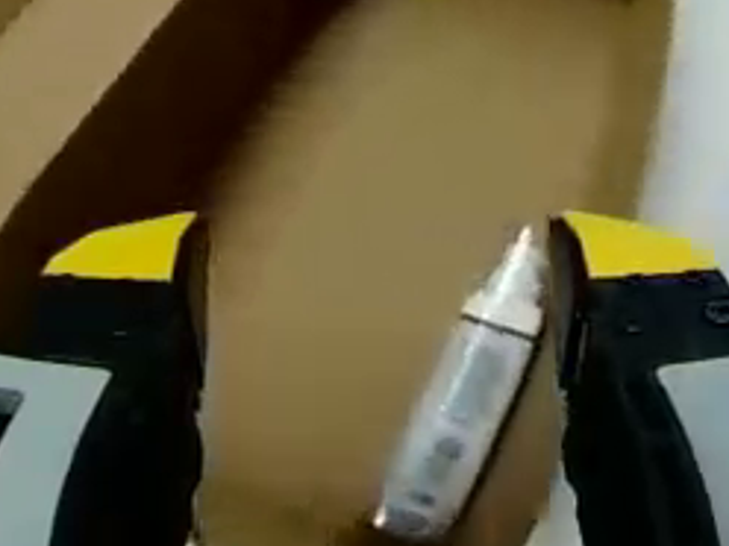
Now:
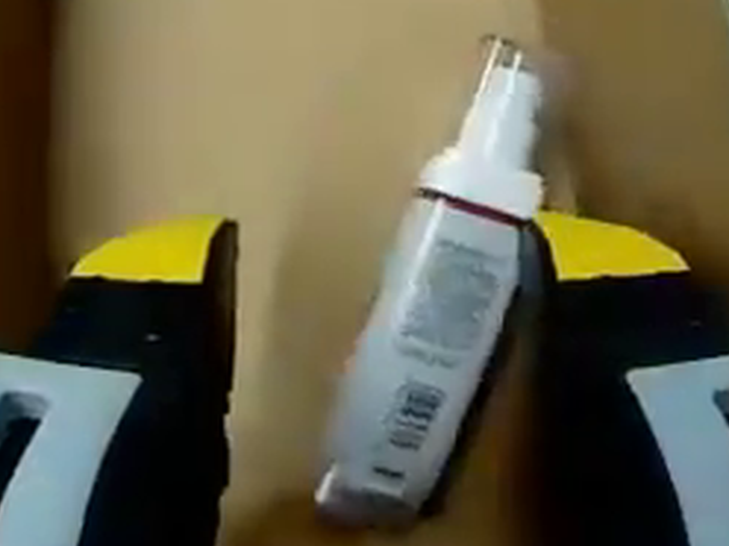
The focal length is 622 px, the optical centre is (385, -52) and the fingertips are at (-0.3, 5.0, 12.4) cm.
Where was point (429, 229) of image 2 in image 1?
[469, 341]
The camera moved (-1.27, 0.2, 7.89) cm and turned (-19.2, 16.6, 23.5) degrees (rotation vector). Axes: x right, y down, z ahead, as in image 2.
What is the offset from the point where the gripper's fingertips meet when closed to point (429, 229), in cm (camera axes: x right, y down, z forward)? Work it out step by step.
Same point in image 1: (469, 341)
Lens distortion: too large to triangulate
Depth by eye ≈ 12.3 cm
Right of the camera ≈ 0.9 cm
Down from the camera ≈ 6.0 cm
Offset = (right, down, depth) - fingertips = (0.9, 6.0, 12.3) - (-0.3, 5.0, 12.4) = (1.2, 1.0, -0.1) cm
Between the fingers? yes
